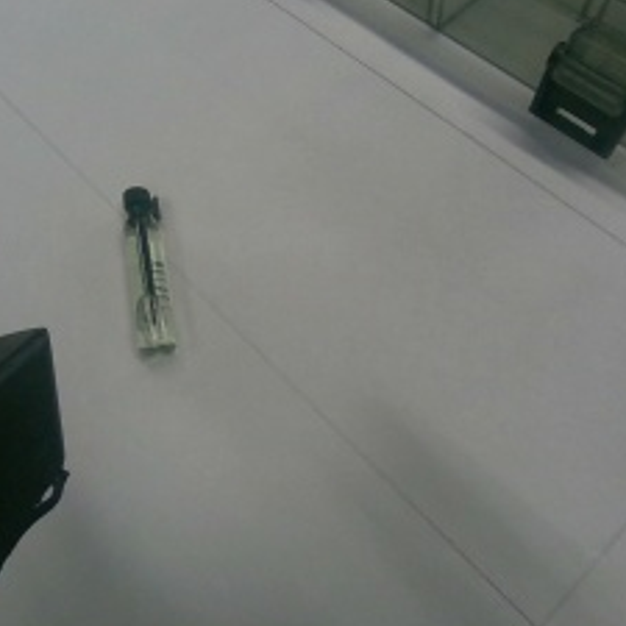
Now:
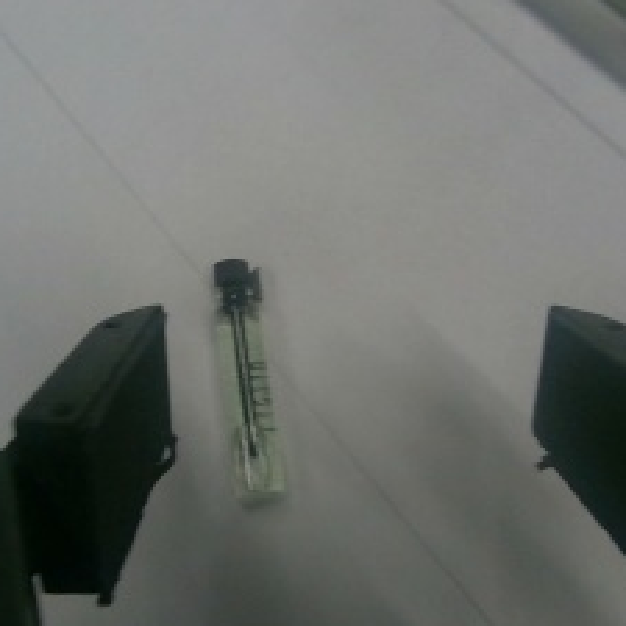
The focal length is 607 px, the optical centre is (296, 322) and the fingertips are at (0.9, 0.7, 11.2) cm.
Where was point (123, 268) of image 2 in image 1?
[54, 211]
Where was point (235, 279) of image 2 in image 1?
[138, 201]
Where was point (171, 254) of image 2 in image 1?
[91, 196]
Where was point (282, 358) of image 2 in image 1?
[176, 259]
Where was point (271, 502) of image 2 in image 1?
[162, 351]
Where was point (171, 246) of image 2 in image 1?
[91, 190]
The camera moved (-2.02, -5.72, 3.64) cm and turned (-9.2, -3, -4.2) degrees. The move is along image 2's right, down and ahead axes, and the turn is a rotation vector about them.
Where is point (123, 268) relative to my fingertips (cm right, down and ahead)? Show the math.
In image 1: (54, 211)
Lens distortion: small
Corrected for the turn = (54, 211) rotated by (9.2, 3, 4.2) degrees = (93, 92)
Parallax in y = 92 - 268 = -176 px
Pixels from centre = 92 - 322 = -230 px
Depth = (focal length * move down - pixels from centre * move ahead) / parallax = (607 * (-5.72) - (-230) * 3.64) / (-176) = (-3472.04 - (-837.2)) / (-176) = -2634.84 / (-176) = 15.0 cm
Right of the camera = (x - centre x) * depth / focal length = (123 - 296) * 15.0 / 607 = -4.3 cm
Down from the camera = (y - centre y) * depth / focal length = (268 - 322) * 15.0 / 607 = -1.3 cm
Offset = (right, down, depth) - fingertips = (-4.3, -1.3, 15.0) - (0.9, 0.7, 11.2) = (-5.2, -2.0, 3.8) cm
Between the fingers? no
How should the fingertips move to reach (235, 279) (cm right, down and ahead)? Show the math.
In image 1: (138, 201)
Lens distortion: small
Corrected for the turn = (138, 201) rotated by (9.2, 3, 4.2) degrees = (178, 87)
Parallax in y = 87 - 279 = -192 px
Pixels from centre = 87 - 322 = -235 px
Depth = (focal length * move down - pixels from centre * move ahead) / parallax = (607 * (-5.72) - (-235) * 3.64) / (-192) = (-3472.04 - (-855.4)) / (-192) = -2616.64 / (-192) = 13.6 cm
Right of the camera = (x - centre x) * depth / focal length = (235 - 296) * 13.6 / 607 = -1.4 cm
Down from the camera = (y - centre y) * depth / focal length = (279 - 322) * 13.6 / 607 = -1.0 cm
Offset = (right, down, depth) - fingertips = (-1.4, -1.0, 13.6) - (0.9, 0.7, 11.2) = (-2.3, -1.7, 2.4) cm
Between the fingers? no
